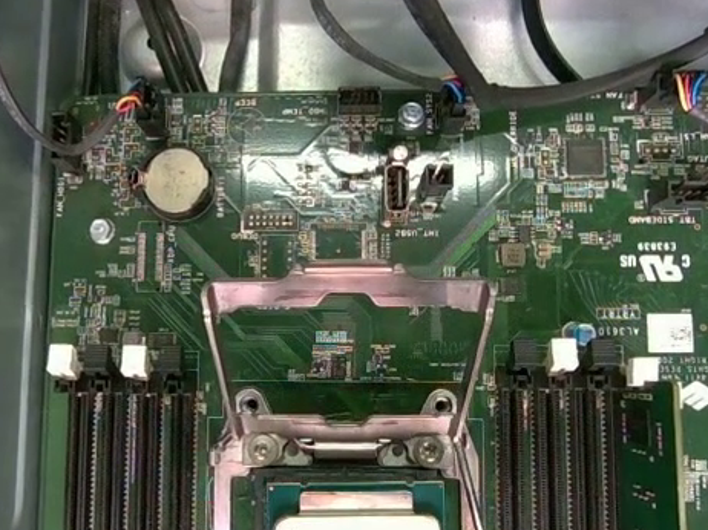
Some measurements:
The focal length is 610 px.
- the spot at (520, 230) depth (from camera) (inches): 7.3
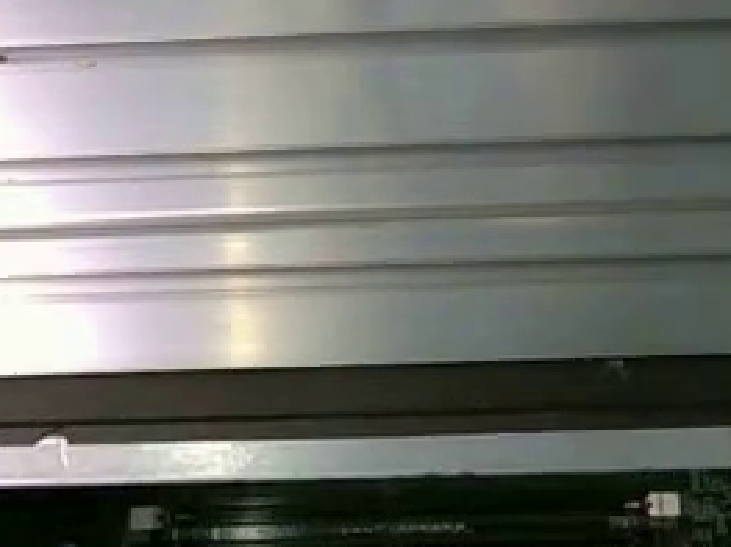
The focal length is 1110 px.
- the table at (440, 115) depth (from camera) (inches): 14.7
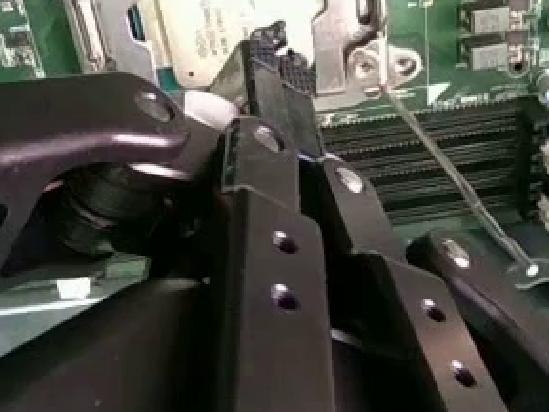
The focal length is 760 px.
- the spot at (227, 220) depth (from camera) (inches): 3.9
